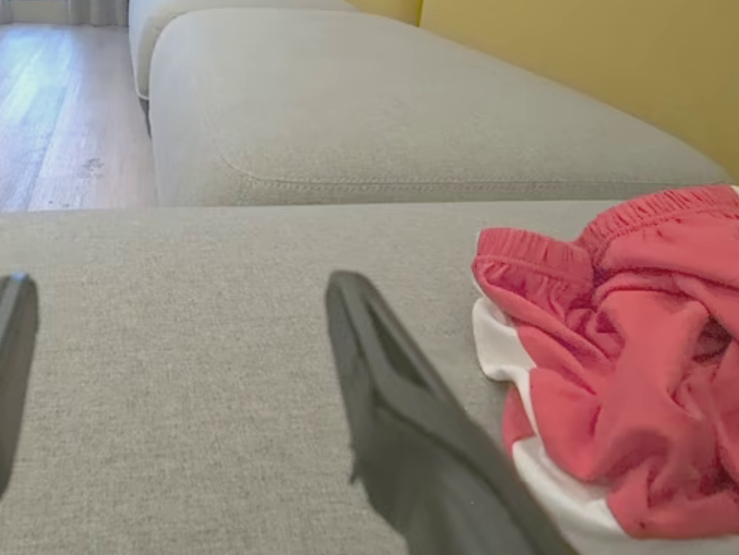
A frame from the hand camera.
How far from the shorts @ (x=717, y=371) is the point at (x=451, y=468), in cm?
about 22.7 cm

Could you estimate how far the point at (x=306, y=132) is from the camera, in cm?
about 74.5 cm

Can you tell me whether the point at (x=86, y=224) or the shorts @ (x=717, y=371) is closer to the camera?
the shorts @ (x=717, y=371)

Is the point at (x=451, y=468) at a shallower depth than the point at (x=478, y=86)? Write 1 for yes and 0 for no.
1

the point at (x=75, y=174) or the point at (x=414, y=66) nearer to camera
the point at (x=414, y=66)

How distant is the point at (x=447, y=9) from the point at (x=414, y=66), in cm?
about 64.6 cm

Estimate how far the point at (x=75, y=174) lies from the point at (x=306, y=132) in the physical scene. (Unit: cm)
about 100.4 cm

